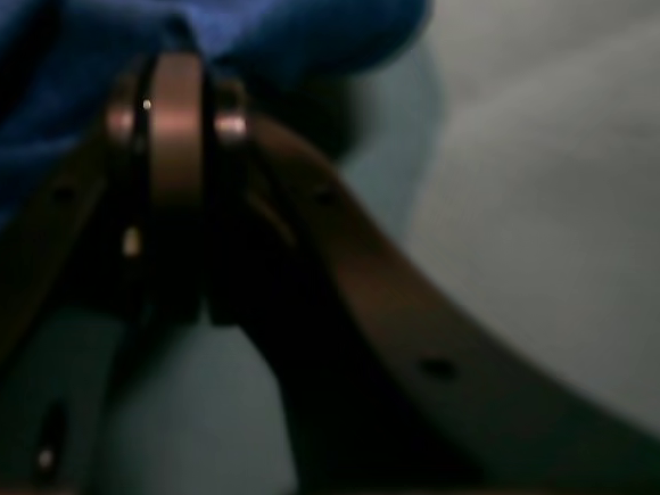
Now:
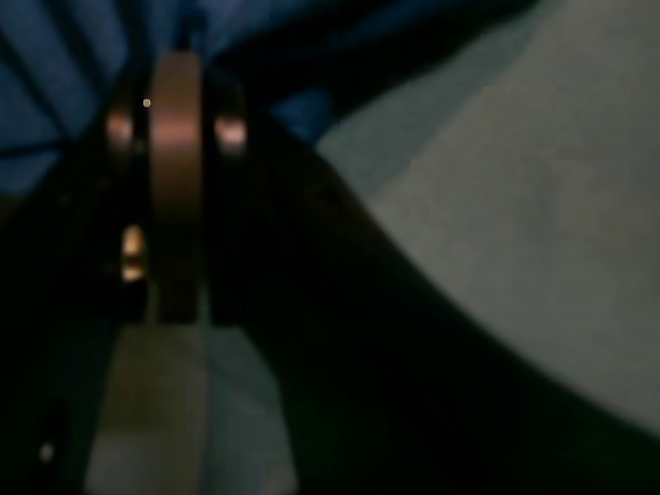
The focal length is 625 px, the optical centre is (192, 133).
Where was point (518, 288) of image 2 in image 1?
out of view
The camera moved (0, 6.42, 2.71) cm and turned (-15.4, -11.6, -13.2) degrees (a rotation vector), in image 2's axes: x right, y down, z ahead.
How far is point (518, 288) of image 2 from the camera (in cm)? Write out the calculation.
In image 1: out of view, so can't triangulate
Depth: about 12.4 cm
